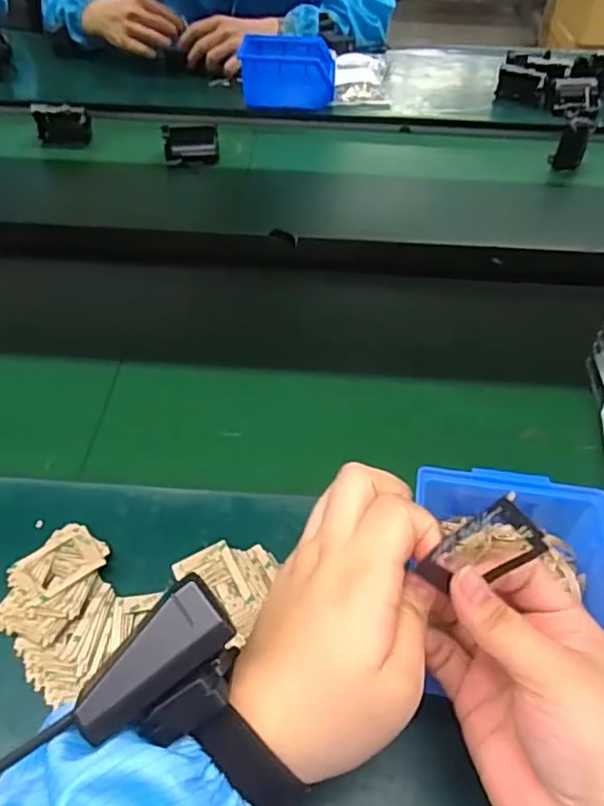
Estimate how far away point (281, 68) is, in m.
0.892
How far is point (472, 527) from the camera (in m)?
0.267
